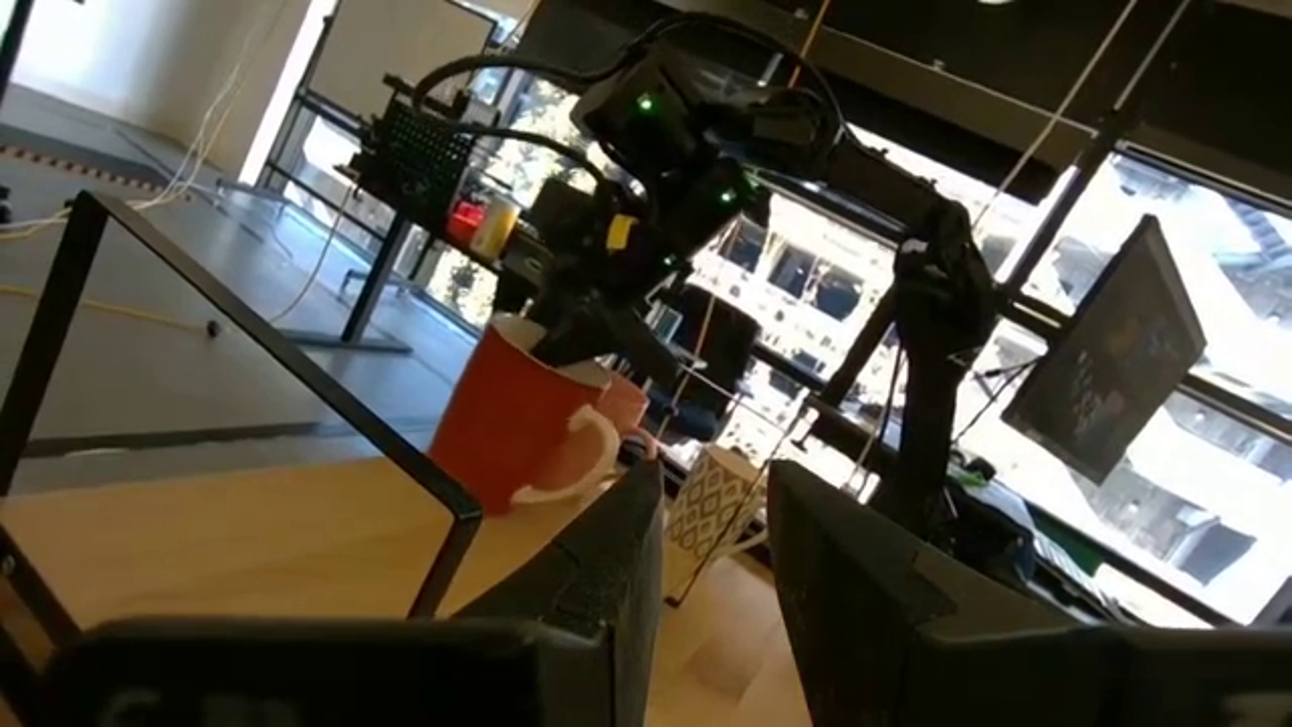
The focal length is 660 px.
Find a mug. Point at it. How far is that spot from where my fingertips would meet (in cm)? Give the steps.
Where the fingertips would meet: at (712, 484), depth ≈ 11.0 cm
Mug: at (521, 404), depth ≈ 42.5 cm
Forward = object depth - fingertip depth = 42.5 - 11.0 = 31.5 cm
Right of the fingertips ≈ -9.5 cm
Down from the fingertips ≈ 0.3 cm
Distance = √(forward² + right² + down²) = √(31.5² + (-9.5)² + 0.3²) = 32.9 cm
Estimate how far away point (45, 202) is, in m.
2.481
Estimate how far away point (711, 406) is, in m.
2.931
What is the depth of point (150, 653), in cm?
3.5
